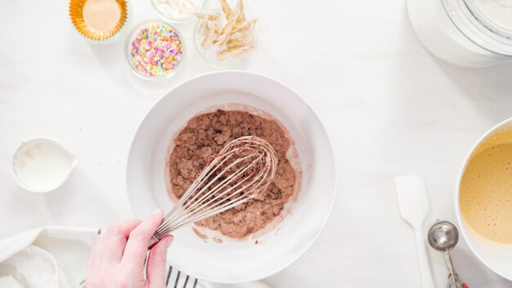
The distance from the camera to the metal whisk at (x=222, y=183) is 85.2 cm.
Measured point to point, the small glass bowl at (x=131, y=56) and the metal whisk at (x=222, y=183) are 20.5 cm apart.
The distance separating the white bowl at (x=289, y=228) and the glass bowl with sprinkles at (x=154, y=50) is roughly 27.9 cm.
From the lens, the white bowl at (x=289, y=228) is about 89.7 cm away.
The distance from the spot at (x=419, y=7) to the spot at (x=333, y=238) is 30.2 cm.
